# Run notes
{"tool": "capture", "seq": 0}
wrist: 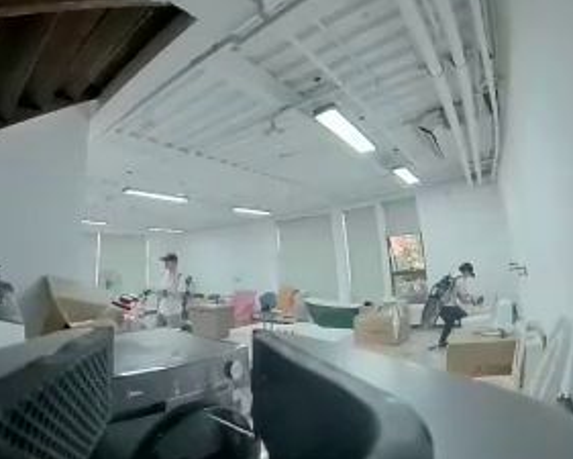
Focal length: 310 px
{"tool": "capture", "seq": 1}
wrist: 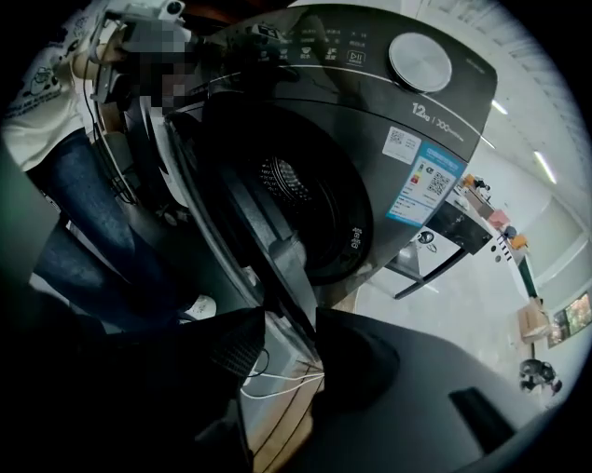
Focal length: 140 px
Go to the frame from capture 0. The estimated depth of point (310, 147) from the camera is 3.90 m.
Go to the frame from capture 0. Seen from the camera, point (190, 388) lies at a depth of 0.86 m.
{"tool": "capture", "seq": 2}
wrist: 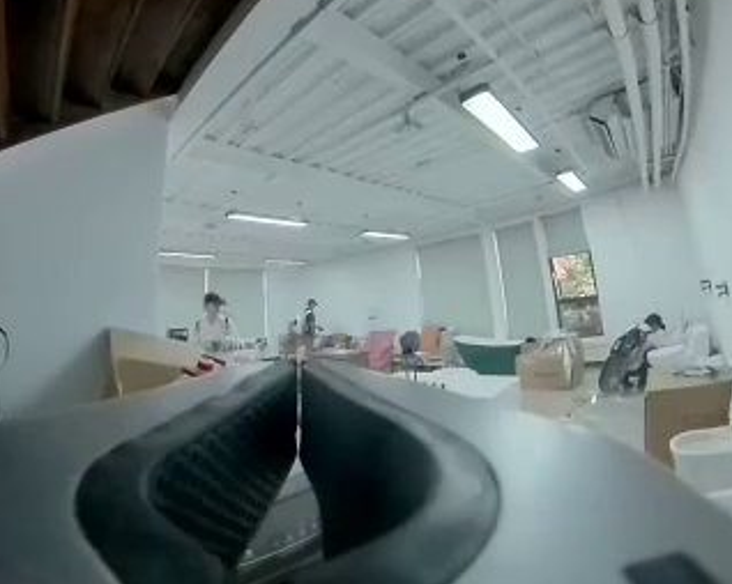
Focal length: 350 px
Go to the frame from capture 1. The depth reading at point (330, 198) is 0.22 m.
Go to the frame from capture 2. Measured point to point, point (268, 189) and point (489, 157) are 2.52 m apart.
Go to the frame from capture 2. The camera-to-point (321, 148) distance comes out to 2.92 m.
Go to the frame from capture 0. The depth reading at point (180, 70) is 1.65 m.
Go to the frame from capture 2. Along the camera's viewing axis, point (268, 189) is 3.75 m out.
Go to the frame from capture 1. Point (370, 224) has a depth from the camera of 0.21 m.
